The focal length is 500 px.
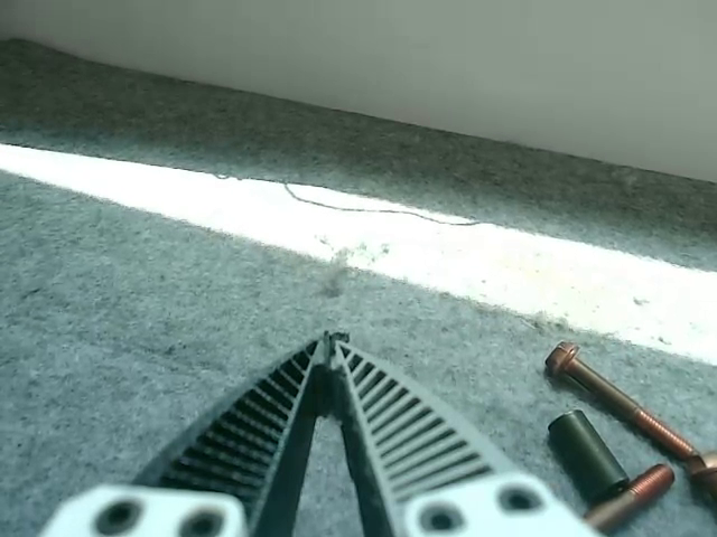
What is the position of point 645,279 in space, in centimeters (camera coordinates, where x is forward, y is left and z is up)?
(33.0, -18.7, -0.8)

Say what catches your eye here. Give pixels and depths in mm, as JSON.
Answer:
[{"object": "grey carpet", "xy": [134, 281], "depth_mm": 289}]

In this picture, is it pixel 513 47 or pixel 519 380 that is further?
pixel 513 47

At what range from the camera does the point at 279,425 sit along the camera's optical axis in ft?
0.323

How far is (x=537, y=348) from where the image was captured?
279mm

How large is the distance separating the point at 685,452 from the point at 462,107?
1.027 ft

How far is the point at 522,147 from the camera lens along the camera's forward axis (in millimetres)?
448

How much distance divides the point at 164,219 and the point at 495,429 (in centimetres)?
23.8

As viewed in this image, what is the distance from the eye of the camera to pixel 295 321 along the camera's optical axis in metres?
0.277

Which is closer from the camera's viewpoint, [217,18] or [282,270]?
[282,270]

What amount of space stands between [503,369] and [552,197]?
0.183 m

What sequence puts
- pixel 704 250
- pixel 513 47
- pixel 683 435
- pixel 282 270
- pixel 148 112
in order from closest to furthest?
pixel 683 435 < pixel 282 270 < pixel 704 250 < pixel 513 47 < pixel 148 112

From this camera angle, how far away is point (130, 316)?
0.887 ft

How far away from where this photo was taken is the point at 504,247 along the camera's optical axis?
341 mm

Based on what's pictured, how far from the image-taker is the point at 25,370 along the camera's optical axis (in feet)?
0.790

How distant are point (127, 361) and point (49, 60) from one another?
0.390 m

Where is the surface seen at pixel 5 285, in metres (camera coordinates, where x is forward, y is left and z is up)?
(0.278, 0.195, -0.010)

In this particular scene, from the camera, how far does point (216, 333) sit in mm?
266
